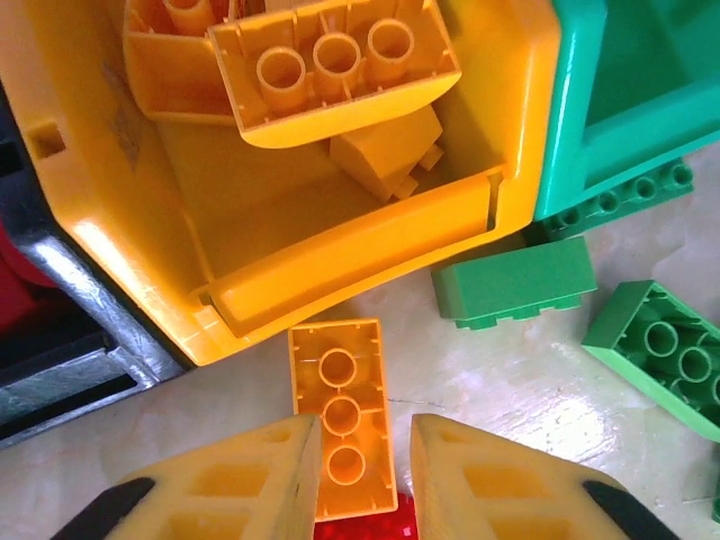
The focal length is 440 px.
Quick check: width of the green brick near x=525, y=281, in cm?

2.4 cm

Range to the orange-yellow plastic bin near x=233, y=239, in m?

0.167 m

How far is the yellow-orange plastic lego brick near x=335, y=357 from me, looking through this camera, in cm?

15.2 cm

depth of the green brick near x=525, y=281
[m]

0.149 m

